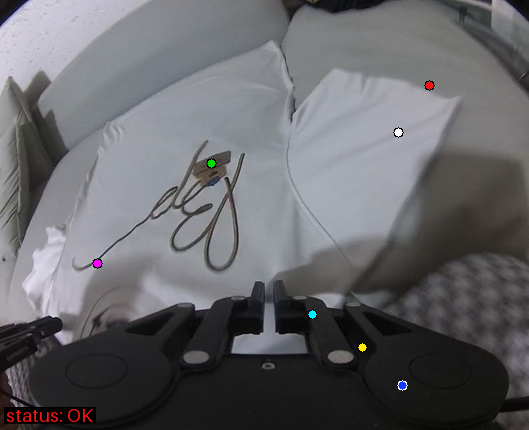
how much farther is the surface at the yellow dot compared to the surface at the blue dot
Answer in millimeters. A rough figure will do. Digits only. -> 26
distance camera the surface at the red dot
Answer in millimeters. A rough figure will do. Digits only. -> 149
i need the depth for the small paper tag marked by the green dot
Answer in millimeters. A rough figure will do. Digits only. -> 258
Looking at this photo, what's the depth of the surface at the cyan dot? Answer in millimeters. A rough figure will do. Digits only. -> 84
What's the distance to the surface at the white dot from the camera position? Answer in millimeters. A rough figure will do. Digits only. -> 157
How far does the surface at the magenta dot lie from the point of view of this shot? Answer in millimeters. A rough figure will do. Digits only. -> 236
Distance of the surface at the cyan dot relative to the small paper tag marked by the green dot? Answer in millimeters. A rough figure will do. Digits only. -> 215
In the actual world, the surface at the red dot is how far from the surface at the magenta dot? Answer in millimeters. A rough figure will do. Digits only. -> 383
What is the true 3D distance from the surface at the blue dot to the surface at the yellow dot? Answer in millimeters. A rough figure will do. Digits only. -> 26
